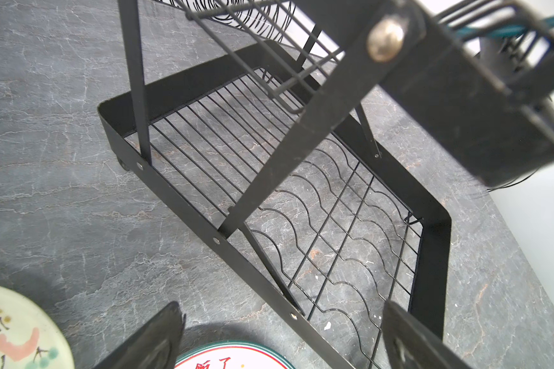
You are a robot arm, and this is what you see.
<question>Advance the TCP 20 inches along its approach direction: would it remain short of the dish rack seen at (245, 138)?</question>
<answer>no</answer>
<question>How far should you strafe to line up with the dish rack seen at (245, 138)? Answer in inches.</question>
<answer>2.3 inches to the left</answer>
